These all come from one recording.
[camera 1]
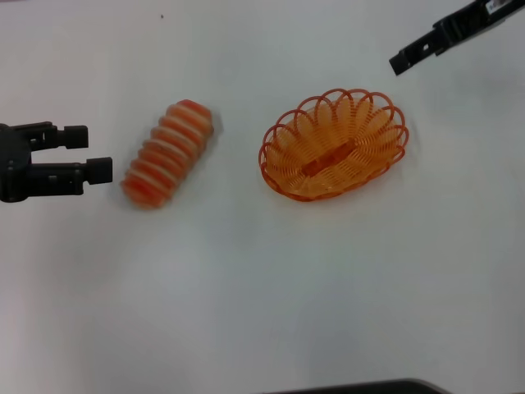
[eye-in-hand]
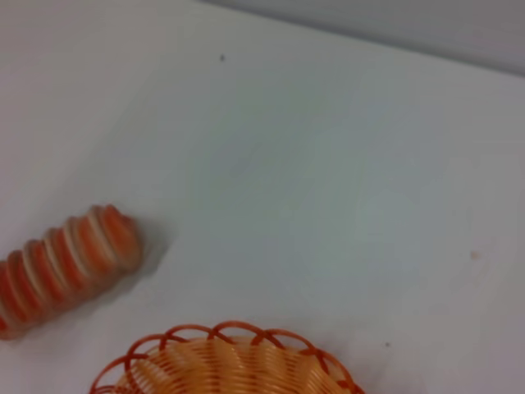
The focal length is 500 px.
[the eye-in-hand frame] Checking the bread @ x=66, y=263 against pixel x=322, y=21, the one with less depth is the bread @ x=66, y=263.
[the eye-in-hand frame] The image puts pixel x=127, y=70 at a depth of 494 mm.
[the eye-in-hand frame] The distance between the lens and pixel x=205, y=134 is 426 mm.
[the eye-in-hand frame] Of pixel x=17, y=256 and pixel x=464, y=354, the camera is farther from pixel x=17, y=256.
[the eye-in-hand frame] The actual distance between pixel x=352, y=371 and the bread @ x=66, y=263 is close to 213 mm.
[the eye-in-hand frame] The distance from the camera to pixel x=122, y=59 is 504 mm.
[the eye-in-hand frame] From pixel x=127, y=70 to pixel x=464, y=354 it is 390 mm.
